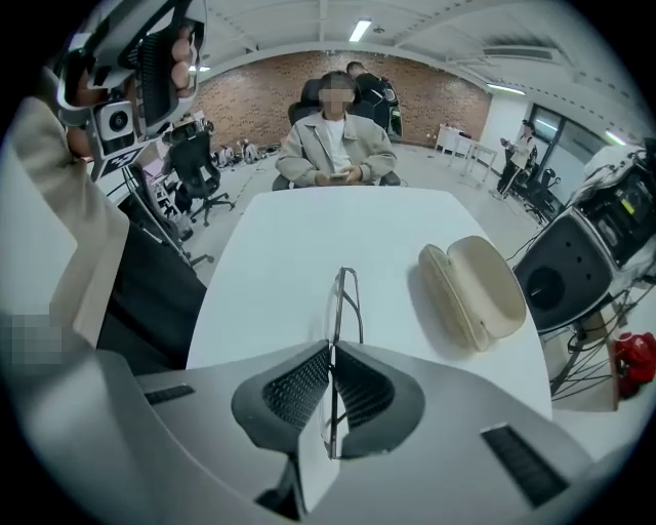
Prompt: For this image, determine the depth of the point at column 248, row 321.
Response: 19.7 cm

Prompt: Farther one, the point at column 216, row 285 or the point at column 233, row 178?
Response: the point at column 233, row 178

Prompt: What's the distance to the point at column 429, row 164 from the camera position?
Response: 248.0 cm

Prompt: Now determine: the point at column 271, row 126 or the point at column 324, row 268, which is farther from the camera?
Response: the point at column 271, row 126

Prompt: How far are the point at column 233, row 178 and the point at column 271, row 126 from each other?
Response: 188.4 cm

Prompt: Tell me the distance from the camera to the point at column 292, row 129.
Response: 67.0 cm

